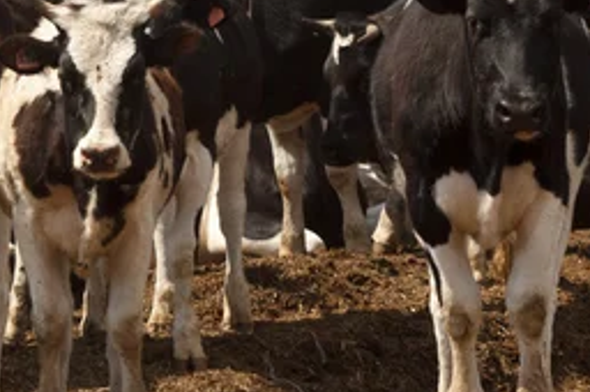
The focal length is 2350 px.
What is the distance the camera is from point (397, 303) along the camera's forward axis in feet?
49.2

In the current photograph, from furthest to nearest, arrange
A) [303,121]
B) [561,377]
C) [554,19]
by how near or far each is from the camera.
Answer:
[303,121] > [561,377] > [554,19]

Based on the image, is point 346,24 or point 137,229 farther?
point 346,24

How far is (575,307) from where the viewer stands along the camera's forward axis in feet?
49.2

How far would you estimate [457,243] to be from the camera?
36.1 feet

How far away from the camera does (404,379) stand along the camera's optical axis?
13.4 m

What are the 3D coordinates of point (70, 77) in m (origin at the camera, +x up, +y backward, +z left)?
(0.52, -10.31, 0.99)

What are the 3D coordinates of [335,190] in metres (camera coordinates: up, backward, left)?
(0.04, -17.87, -0.30)

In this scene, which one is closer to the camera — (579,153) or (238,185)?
(579,153)

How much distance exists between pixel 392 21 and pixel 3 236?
8.48ft

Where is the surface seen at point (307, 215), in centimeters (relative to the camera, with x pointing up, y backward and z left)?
(-15, -1841, -10)

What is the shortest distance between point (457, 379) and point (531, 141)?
1172 mm

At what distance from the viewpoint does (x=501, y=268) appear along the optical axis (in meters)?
15.5

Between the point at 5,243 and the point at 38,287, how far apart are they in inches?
45.2

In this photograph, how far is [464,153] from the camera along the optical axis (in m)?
10.8

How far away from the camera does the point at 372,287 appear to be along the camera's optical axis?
15.4 meters

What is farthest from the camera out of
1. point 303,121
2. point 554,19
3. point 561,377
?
point 303,121

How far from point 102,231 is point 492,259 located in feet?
18.8

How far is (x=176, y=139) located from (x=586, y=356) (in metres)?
3.74

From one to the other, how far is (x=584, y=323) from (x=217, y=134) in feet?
8.49

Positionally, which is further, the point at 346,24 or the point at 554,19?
the point at 346,24

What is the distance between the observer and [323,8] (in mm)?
16558

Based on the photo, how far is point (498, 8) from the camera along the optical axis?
411 inches
